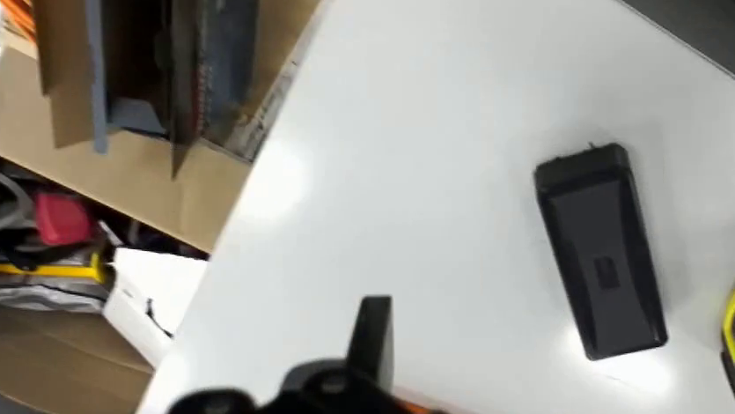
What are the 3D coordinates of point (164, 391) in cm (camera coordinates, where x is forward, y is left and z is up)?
(48.0, 14.6, -13.4)

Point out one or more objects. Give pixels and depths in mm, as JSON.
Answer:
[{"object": "duster", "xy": [601, 256], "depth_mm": 329}, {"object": "bench", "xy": [421, 193], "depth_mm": 358}]

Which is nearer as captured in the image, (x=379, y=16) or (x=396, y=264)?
(x=379, y=16)

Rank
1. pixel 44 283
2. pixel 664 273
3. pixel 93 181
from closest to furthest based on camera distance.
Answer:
pixel 664 273 < pixel 93 181 < pixel 44 283

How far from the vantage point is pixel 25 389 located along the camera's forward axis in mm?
1247

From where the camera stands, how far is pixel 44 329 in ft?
4.395

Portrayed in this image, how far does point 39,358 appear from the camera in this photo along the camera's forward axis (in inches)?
50.99

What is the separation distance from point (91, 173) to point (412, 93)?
0.853m

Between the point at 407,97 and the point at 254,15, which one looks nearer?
the point at 407,97

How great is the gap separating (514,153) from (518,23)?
67mm

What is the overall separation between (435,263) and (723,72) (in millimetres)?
183

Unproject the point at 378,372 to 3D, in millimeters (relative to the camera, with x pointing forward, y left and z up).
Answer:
(124, -2, -32)

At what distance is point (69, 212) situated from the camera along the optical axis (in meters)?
1.154

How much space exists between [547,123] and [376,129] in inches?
3.50

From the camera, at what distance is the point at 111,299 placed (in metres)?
1.282

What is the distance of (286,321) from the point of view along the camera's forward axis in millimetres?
425

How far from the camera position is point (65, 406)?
4.125 ft

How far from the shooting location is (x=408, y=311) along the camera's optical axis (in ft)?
1.321
